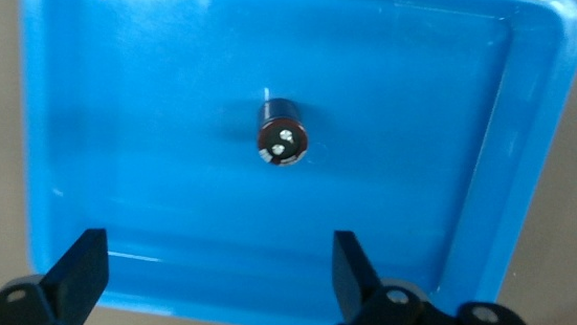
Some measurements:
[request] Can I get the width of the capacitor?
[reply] 27 mm
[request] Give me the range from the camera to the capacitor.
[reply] 236 mm
